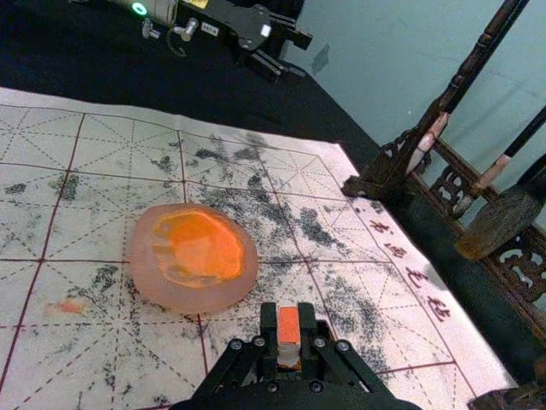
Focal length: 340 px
Locate the small orange-ended block with one point.
Answer: (289, 326)
Find the depth of the point at (180, 376). Round it.
Answer: roughly 19 cm
Which sits closer to the camera, the point at (354, 80) or the point at (27, 336), in this frame?
Answer: the point at (27, 336)
